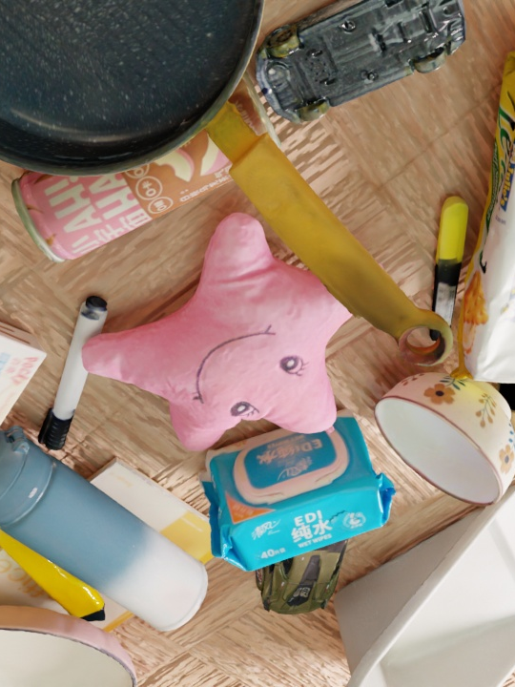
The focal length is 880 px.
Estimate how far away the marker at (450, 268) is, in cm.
61.7
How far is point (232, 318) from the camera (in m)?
0.547
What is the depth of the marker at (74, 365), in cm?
60.4
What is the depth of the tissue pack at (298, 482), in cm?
66.1
